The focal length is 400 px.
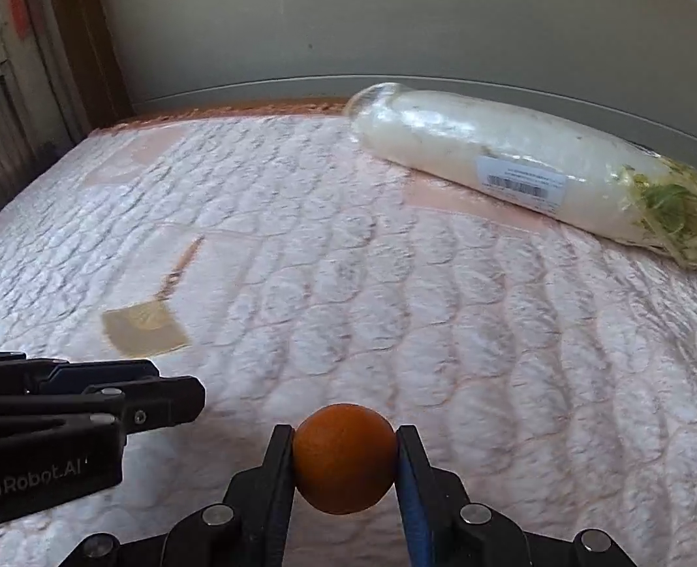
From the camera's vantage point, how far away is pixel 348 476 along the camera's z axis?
0.09 meters

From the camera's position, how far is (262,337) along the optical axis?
0.20 metres

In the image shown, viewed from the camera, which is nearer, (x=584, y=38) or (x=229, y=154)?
(x=229, y=154)

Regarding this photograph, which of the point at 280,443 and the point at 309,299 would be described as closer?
the point at 280,443

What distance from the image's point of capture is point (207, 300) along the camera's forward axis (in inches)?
8.98

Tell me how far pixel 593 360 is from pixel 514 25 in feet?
1.74

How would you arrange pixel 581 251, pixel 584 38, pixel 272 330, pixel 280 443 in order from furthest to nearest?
1. pixel 584 38
2. pixel 581 251
3. pixel 272 330
4. pixel 280 443

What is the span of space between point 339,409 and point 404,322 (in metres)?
0.10

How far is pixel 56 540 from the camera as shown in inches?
4.74

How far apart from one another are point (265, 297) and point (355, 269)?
2.16 inches

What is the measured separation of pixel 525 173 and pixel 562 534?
0.681ft

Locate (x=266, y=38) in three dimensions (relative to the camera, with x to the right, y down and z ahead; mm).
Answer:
(-132, -418, 579)

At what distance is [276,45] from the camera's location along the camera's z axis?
58.6cm

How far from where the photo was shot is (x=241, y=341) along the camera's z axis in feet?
0.67

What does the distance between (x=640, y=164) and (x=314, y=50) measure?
54.2 cm

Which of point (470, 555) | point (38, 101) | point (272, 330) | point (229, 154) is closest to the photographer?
point (470, 555)

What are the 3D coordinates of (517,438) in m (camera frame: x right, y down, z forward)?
(0.073, 0.064, 0.151)

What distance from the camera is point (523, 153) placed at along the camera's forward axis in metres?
0.23

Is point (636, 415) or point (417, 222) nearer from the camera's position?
point (636, 415)

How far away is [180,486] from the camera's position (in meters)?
0.14

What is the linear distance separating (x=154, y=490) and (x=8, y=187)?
2.261 ft

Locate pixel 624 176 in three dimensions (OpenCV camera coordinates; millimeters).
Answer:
(168, -71, 199)

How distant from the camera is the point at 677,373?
157 millimetres
